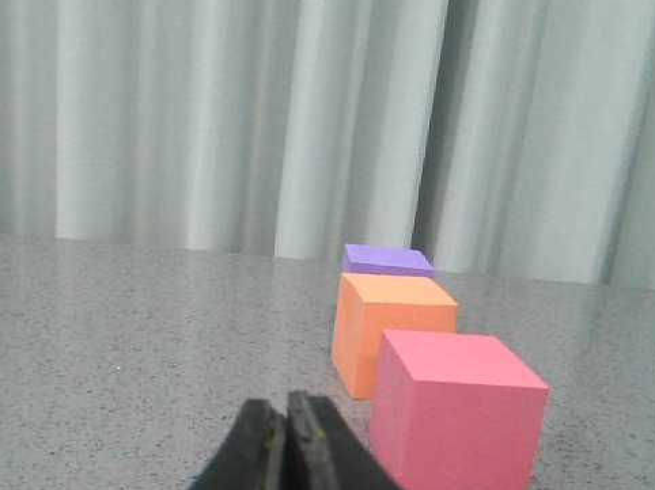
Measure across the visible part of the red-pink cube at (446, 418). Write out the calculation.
Actual size: about 8.0 cm
Edge pixels: (373, 408), (540, 431)
Size in the image = sqrt((540 - 373)^2 + (431 - 408)^2) = 169 px
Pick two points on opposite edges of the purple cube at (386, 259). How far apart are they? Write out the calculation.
Actual size: about 6.6 cm
Edge pixels: (344, 258), (430, 262)
Size in the image = sqrt((430 - 344)^2 + (262 - 258)^2) = 86 px
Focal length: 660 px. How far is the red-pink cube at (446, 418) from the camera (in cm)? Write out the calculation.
Depth = focal length * actual size / size in the image = 660 * 8.0 / 169 = 31.2 cm
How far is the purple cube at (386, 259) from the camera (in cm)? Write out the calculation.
Depth = focal length * actual size / size in the image = 660 * 6.6 / 86 = 50.7 cm
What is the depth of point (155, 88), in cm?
68.7
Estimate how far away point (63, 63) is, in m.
0.648
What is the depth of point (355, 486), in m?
0.085
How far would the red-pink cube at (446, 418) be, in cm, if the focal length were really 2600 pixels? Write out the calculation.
Depth = focal length * actual size / size in the image = 2600 * 8.0 / 169 = 123.1 cm
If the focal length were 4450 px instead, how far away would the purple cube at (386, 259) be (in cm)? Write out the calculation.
Depth = focal length * actual size / size in the image = 4450 * 6.6 / 86 = 341.5 cm
